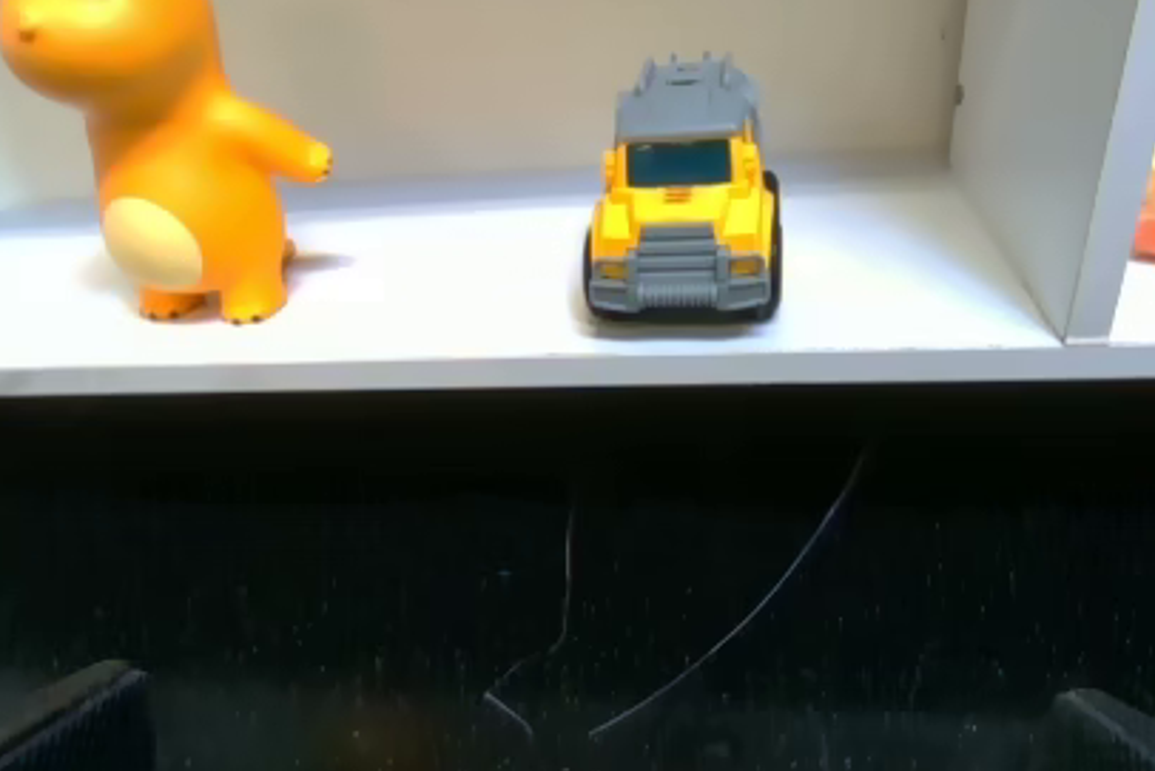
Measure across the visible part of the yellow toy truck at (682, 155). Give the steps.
True span ≈ 8.1 cm
Edges: (682, 64), (682, 314)
Span in pixels = 314 - 64 = 250 px
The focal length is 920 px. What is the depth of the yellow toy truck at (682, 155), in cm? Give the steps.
Depth = focal length * true span / span in pixels = 920 * 8.1 / 250 = 29.8 cm
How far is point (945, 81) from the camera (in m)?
0.415
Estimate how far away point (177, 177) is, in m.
0.322
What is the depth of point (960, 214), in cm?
36.7
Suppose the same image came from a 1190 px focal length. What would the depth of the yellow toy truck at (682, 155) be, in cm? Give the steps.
Depth = focal length * true span / span in pixels = 1190 * 8.1 / 250 = 38.6 cm
